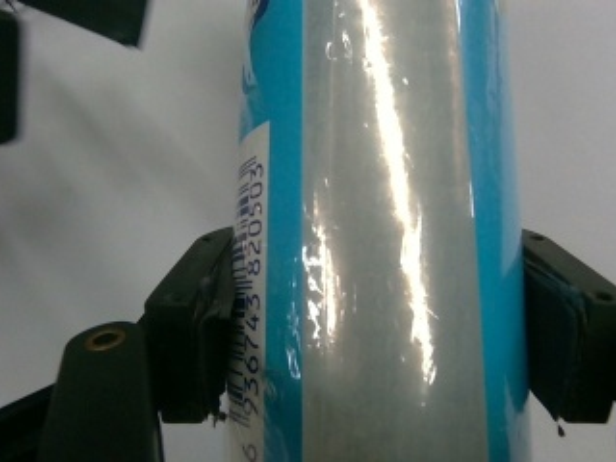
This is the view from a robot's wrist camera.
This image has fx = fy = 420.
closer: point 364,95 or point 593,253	Point 364,95.
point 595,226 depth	17.5 cm.
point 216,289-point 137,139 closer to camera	Point 216,289.
